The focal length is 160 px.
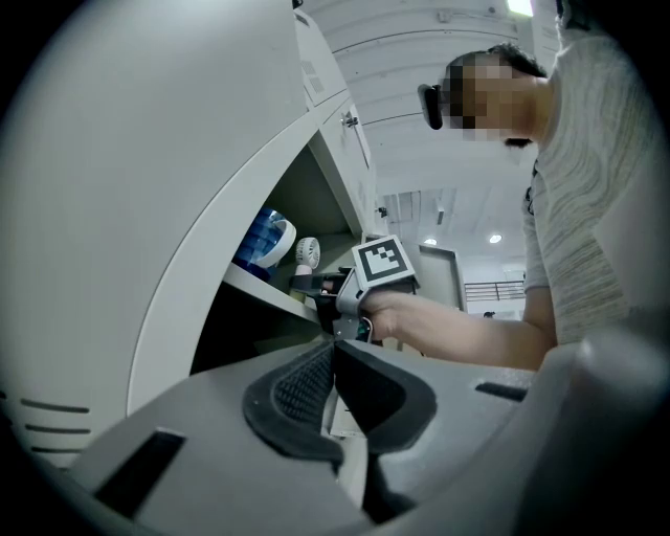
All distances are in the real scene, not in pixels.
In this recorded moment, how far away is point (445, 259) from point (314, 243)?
0.328 meters

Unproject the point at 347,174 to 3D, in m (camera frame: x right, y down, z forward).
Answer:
(0.024, -0.189, 0.292)

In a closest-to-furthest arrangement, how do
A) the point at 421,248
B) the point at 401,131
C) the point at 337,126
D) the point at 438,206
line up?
the point at 337,126, the point at 421,248, the point at 401,131, the point at 438,206

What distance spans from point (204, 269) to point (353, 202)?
302 millimetres

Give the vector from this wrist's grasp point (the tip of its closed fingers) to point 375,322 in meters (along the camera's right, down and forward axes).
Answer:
(0.043, 0.017, 0.079)

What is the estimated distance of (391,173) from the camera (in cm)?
161.4

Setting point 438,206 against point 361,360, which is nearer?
point 361,360

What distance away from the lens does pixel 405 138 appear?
1.290 m

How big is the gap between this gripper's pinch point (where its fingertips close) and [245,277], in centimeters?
11.7

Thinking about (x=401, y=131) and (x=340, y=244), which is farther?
(x=401, y=131)

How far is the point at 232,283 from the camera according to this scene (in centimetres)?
13.9

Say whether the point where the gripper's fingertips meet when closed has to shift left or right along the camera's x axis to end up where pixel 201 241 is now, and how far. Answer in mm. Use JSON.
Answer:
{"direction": "left", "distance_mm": 79}

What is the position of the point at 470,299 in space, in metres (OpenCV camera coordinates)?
(4.446, 1.071, 4.205)

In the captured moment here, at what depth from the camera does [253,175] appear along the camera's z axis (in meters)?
0.100

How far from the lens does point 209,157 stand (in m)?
0.066

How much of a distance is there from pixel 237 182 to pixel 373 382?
0.476ft

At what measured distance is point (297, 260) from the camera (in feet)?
0.953

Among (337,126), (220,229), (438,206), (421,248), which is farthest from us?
(438,206)

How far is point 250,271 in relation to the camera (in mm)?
172

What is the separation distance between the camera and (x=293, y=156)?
0.467 feet

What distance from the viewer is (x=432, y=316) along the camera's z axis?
6.19 inches

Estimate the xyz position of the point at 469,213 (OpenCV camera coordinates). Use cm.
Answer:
(318.5, -129.0, 297.4)

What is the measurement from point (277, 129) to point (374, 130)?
1.795 m

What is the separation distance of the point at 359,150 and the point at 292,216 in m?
0.293

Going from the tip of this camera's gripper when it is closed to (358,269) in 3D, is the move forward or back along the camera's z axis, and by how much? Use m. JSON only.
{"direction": "forward", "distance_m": 0.086}

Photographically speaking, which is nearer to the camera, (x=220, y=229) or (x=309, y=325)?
(x=220, y=229)

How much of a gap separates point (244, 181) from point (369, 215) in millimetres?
391
